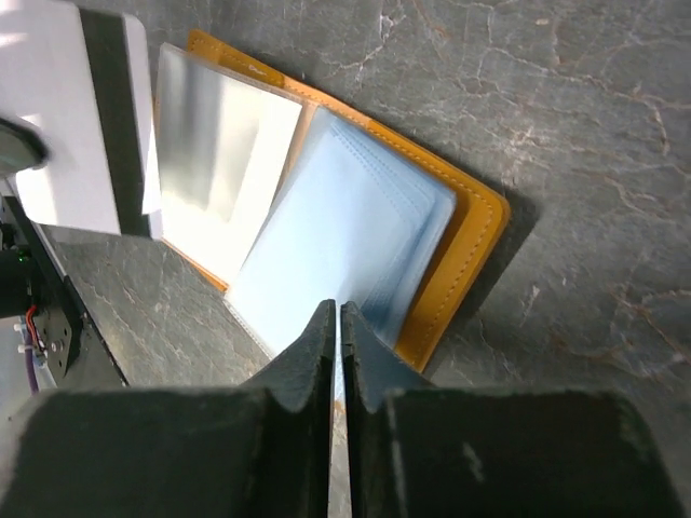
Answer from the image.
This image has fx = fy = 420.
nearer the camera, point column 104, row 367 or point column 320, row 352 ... point column 320, row 352
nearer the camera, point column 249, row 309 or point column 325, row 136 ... point column 325, row 136
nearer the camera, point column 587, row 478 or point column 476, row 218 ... point column 587, row 478
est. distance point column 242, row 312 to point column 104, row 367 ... 22 centimeters
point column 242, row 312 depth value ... 18 centimeters
